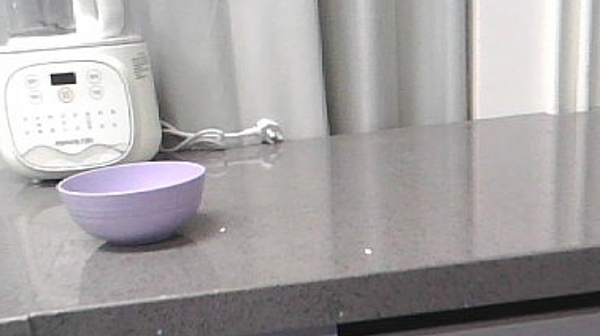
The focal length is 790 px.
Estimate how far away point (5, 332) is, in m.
0.569
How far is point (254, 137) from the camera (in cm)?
116.6
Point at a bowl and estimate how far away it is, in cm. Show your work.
Location: (132, 205)
Edge pixels: (66, 206), (201, 199)
Size in pixels = √((201 − 66)² + (206 − 199)²) = 135 px
Actual size ≈ 11.7 cm
Distance = focal length × actual size / size in pixels = 790 × 11.7 / 135 = 68.5 cm
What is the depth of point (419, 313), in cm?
61.8
